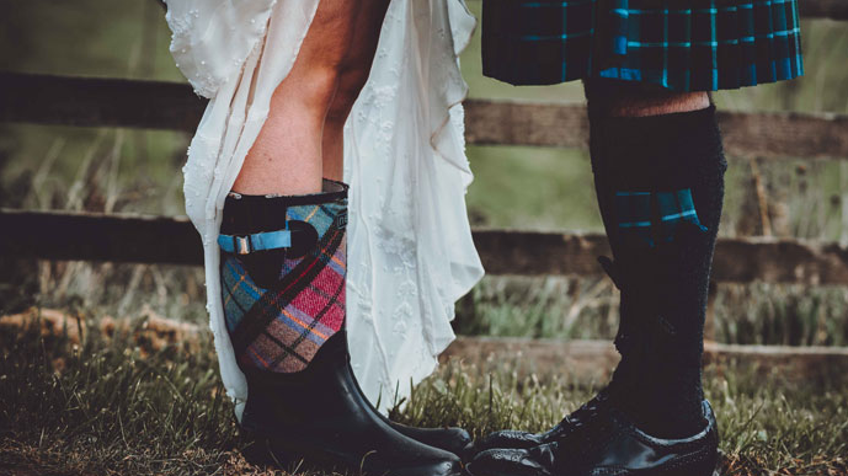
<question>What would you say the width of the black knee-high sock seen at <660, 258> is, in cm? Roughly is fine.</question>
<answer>Roughly 12 centimetres.</answer>
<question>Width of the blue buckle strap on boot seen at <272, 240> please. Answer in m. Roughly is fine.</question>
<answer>Roughly 0.02 metres.</answer>
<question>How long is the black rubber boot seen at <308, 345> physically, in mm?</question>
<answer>Roughly 362 millimetres.</answer>
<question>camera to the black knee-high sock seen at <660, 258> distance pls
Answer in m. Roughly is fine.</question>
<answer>Roughly 1.37 metres.</answer>
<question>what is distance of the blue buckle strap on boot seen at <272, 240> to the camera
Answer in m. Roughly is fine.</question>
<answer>Roughly 1.34 metres.</answer>
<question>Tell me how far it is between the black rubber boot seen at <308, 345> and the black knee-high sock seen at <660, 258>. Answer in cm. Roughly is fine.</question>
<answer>Roughly 43 centimetres.</answer>
